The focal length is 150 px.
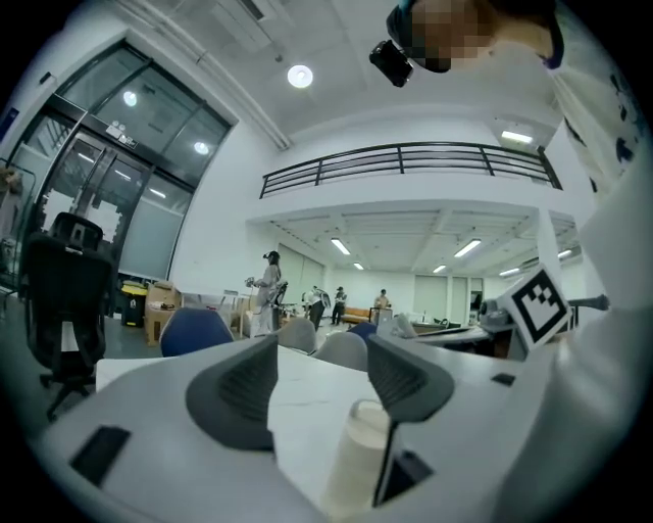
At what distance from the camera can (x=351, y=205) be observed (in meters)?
2.179

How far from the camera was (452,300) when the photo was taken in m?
3.837

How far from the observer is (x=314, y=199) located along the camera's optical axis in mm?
2405

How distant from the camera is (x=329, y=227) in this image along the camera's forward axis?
355.8cm

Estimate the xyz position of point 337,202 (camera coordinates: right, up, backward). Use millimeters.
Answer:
(202, 886, -2221)

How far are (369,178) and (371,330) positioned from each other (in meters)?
2.039

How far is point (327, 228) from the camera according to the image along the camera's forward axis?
3.653 m

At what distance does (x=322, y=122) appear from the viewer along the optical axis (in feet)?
9.463

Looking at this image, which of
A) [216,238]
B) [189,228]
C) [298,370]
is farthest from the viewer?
[216,238]

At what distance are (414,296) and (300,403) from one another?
201.39 inches

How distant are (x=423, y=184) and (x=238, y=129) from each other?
3.884 metres

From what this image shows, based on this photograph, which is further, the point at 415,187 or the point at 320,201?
the point at 320,201

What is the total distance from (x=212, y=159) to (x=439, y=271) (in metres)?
6.642

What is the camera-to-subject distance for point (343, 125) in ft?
9.473

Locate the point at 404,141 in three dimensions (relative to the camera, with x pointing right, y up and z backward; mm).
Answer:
(1507, 2243, -2237)

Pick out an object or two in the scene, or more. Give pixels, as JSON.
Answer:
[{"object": "container", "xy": [356, 450]}]

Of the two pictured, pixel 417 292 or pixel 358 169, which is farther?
pixel 417 292

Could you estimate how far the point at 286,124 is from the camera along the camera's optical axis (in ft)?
9.797
